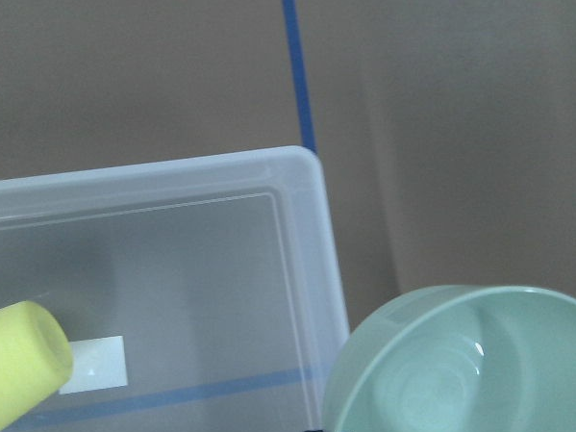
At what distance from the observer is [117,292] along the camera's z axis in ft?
1.048

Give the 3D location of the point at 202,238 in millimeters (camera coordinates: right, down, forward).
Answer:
(-63, 16, 329)

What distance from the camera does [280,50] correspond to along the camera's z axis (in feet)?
1.126

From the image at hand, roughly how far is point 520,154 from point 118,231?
12.75 inches

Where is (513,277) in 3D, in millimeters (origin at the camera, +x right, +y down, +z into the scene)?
(186, 51, 364)

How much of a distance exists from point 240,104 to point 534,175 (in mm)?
248

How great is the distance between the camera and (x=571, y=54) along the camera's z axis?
1.244ft

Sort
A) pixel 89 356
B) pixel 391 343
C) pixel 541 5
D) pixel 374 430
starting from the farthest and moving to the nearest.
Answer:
pixel 541 5 > pixel 89 356 > pixel 374 430 > pixel 391 343

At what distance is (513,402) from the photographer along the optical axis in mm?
205

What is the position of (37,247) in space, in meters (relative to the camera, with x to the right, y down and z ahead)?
(-0.173, 0.022, 0.313)

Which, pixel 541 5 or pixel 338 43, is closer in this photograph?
pixel 338 43

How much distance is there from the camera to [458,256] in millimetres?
358

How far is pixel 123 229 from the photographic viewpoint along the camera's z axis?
32.2 cm

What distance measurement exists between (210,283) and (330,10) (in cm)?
23.0

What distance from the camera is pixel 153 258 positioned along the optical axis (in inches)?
12.75

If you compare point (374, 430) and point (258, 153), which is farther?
point (258, 153)

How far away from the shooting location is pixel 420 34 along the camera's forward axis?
0.360 meters

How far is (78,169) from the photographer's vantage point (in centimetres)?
32.0

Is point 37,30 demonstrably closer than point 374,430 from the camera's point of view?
No

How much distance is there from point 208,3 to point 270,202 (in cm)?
15.7

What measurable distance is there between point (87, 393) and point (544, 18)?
1.532 ft

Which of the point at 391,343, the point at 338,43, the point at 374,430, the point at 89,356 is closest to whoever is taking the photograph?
the point at 391,343
